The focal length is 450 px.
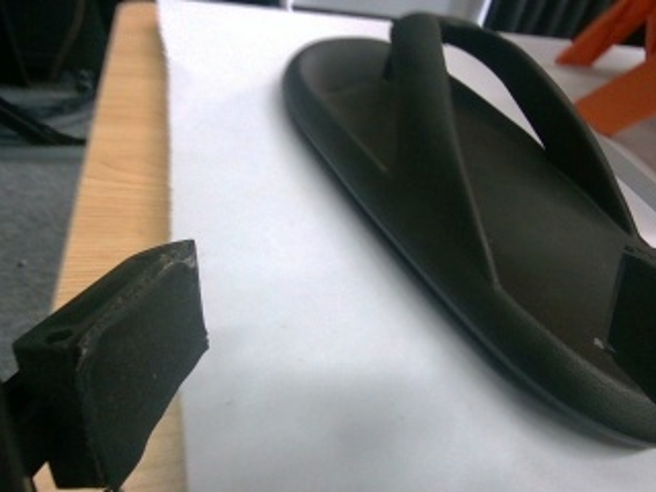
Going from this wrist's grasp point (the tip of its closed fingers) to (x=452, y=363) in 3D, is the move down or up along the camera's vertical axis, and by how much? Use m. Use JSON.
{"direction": "down", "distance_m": 0.033}

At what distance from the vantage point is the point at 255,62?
303 millimetres

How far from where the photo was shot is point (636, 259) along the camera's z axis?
0.086 meters

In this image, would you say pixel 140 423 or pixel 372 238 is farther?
pixel 372 238

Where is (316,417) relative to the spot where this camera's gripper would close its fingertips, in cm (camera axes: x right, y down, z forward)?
(-2.2, 4.3, 2.0)

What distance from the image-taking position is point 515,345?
14.4cm

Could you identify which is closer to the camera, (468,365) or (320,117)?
(468,365)

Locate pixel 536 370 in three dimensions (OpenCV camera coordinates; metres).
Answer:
(0.068, 0.040, 0.139)

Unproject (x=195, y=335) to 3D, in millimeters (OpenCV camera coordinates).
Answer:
(-27, 18, 93)

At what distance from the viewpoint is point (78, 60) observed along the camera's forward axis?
1.284 m

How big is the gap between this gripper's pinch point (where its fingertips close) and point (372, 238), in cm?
7.9

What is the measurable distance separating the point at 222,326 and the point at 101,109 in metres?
0.185

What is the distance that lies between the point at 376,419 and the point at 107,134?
0.212 meters

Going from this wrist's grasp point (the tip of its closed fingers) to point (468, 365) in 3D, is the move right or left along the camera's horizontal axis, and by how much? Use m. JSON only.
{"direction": "right", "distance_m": 0.030}

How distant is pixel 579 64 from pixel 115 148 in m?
0.371

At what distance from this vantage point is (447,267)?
6.35 inches

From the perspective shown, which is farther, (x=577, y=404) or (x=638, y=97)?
(x=638, y=97)

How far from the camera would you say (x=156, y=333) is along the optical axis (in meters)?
0.080

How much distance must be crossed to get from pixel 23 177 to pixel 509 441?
1.335 metres

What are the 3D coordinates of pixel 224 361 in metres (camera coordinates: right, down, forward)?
(-0.032, 0.036, 0.142)

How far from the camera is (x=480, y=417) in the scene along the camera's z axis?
0.138m

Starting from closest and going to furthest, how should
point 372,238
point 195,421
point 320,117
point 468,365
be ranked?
point 195,421 < point 468,365 < point 372,238 < point 320,117

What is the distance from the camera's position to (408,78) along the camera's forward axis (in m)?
0.189

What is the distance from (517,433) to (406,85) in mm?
141

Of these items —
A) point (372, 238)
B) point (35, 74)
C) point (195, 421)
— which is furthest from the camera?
point (35, 74)

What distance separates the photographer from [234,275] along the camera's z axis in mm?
168

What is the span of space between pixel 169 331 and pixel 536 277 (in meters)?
0.152
